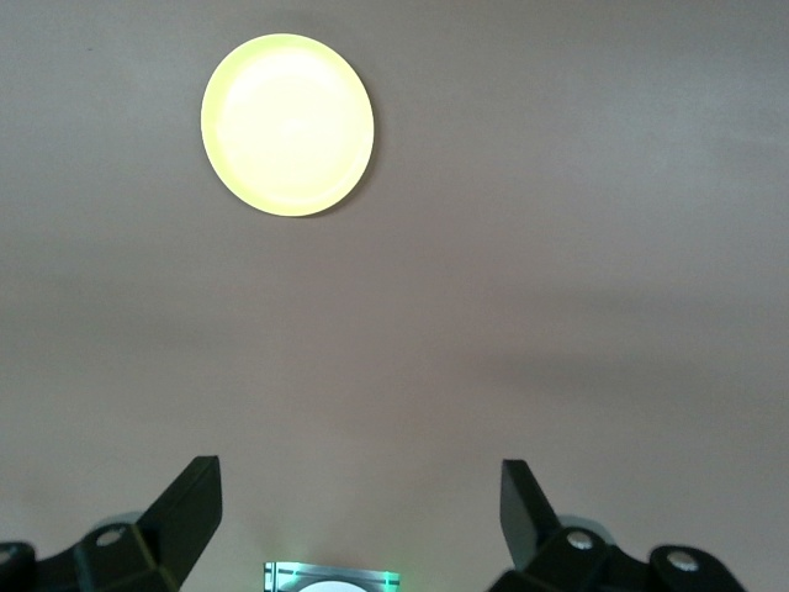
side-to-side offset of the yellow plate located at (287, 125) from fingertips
Left 10.6 cm
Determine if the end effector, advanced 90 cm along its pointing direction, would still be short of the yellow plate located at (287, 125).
No
